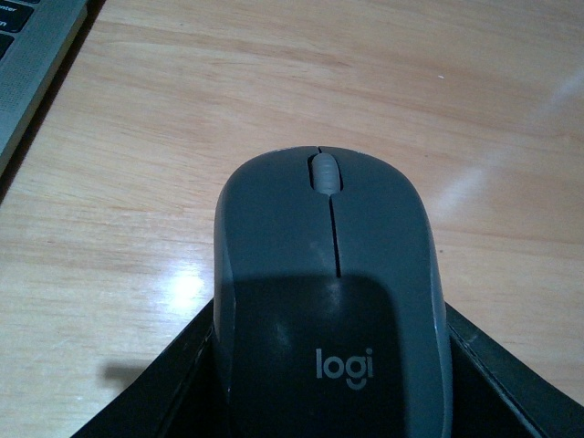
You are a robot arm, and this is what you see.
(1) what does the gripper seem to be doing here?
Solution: gripping or picking up a computer mouse
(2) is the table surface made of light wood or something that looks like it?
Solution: yes, it looks like light wood
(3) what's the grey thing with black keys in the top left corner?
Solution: it looks like the edge of a laptop.
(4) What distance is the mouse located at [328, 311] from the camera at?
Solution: roughly 7.2 cm
